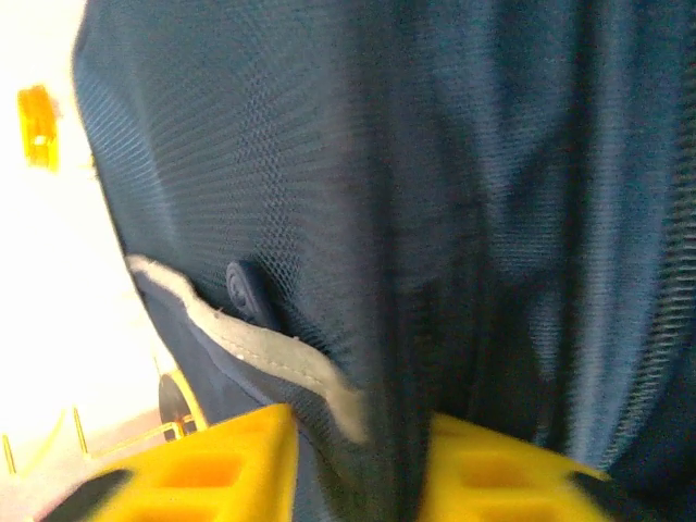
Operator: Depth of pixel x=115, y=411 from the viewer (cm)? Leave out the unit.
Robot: 63.9
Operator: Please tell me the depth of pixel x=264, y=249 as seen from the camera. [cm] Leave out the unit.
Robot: 9.9
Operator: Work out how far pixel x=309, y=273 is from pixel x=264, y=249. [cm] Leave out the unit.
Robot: 2.0
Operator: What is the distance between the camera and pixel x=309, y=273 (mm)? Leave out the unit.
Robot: 84
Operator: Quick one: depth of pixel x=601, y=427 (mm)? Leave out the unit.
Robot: 83
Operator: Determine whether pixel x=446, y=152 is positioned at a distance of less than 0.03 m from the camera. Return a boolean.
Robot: false
